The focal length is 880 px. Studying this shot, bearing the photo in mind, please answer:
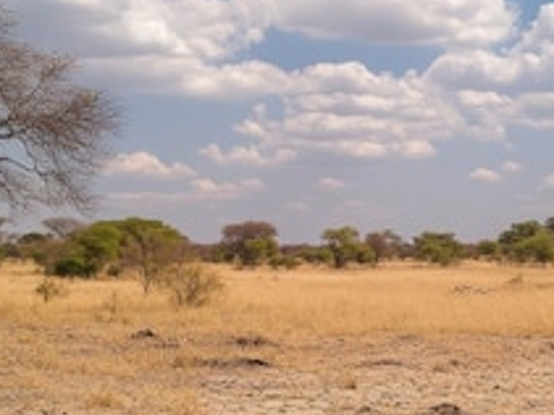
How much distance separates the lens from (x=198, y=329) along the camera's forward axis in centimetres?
1972

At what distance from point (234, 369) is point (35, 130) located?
1139 centimetres

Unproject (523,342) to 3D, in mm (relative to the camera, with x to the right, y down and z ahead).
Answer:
(4818, 2635, 16675)

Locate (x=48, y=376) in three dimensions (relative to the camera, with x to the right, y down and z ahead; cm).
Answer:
(-324, 245, 1283)

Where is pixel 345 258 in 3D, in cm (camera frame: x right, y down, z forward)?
(551, 415, 7007)

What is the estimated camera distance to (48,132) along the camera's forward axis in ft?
74.9

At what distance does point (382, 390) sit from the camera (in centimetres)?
1141

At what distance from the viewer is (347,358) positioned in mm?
14752

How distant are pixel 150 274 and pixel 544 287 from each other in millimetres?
16835

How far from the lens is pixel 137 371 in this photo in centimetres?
1338

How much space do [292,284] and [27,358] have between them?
2647 cm

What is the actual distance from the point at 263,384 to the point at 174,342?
209 inches

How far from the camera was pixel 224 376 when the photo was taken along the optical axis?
12.9 meters

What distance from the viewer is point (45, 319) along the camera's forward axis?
22.5 m

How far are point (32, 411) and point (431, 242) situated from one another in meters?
66.0

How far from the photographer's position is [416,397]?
10.7m

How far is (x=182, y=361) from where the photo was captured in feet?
45.9
